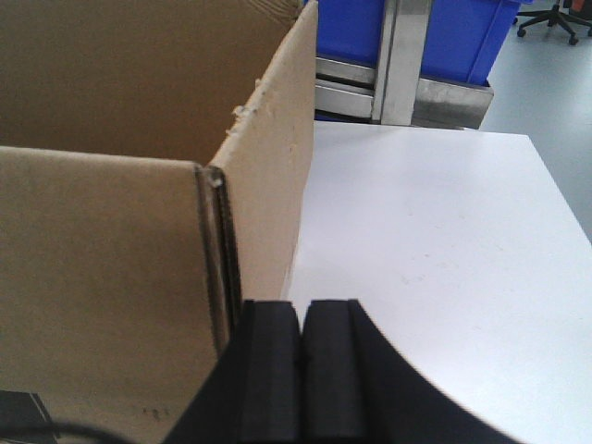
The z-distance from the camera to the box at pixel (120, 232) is 5in.
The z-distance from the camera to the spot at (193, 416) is 3in.
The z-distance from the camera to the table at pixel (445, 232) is 20in.
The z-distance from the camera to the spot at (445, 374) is 14in.
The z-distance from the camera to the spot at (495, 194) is 22in.
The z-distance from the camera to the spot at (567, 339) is 15in.
